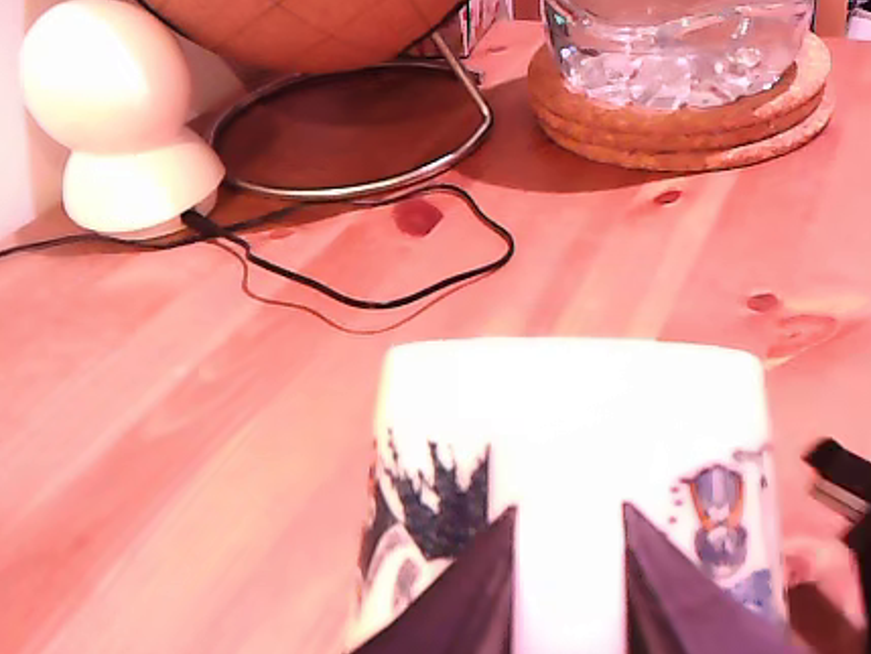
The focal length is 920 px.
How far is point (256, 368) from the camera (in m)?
0.411
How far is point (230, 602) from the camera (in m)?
0.309
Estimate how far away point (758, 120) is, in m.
0.519
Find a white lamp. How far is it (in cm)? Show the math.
Pixel: (106, 78)
Opposite edges: (56, 139), (190, 90)
Size in pixels = √((190 - 56)² + (139 - 90)²) = 143 px
Physical size ≈ 7.1 cm
Distance = focal length · physical size / size in pixels = 920 · 7.1 / 143 = 45.7 cm
